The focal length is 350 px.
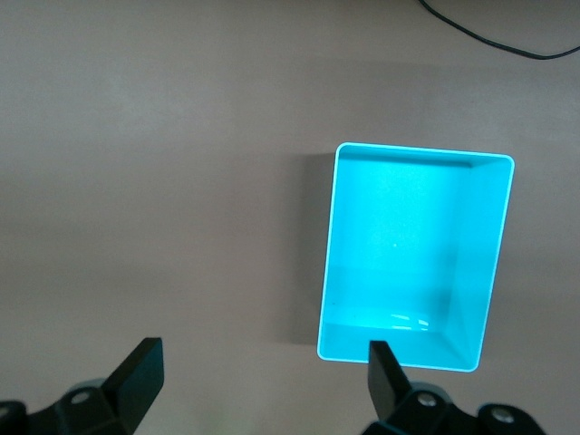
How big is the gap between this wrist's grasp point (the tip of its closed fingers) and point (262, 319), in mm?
442

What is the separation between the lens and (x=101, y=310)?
0.60 m

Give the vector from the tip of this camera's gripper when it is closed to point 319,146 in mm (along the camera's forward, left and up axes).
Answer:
(378, -53, 172)

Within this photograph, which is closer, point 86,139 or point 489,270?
point 489,270

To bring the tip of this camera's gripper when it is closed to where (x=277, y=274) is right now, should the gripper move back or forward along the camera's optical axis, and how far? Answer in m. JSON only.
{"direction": "forward", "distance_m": 0.413}

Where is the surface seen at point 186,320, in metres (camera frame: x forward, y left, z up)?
(0.597, 0.181, -0.173)

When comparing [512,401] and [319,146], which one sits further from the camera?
[512,401]

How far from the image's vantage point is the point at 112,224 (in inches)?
22.65

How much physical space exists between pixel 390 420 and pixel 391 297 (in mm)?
508

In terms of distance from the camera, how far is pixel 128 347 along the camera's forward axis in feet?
2.00

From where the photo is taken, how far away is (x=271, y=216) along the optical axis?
56.2 cm

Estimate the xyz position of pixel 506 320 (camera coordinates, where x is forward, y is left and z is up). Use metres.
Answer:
(0.571, -0.351, -0.167)

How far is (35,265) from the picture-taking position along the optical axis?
1.942 feet

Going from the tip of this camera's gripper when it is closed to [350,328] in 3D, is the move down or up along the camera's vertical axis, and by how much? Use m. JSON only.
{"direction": "down", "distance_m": 0.122}

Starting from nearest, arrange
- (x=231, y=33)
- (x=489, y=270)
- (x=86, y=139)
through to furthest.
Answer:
(x=489, y=270)
(x=231, y=33)
(x=86, y=139)

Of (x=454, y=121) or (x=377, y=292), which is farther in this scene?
(x=377, y=292)

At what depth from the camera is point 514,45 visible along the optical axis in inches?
19.96

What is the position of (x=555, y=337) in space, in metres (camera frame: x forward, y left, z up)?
(0.571, -0.434, -0.195)

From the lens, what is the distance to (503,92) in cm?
51.8

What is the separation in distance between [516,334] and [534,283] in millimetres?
91

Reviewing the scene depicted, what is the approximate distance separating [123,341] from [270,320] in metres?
0.26

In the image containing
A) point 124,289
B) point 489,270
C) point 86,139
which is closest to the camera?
point 489,270

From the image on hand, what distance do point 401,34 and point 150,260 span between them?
52.6 centimetres

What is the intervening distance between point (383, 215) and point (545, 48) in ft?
1.09

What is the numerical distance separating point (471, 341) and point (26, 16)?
32.42 inches

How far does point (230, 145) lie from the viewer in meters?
0.55

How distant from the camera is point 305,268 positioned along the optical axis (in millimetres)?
573
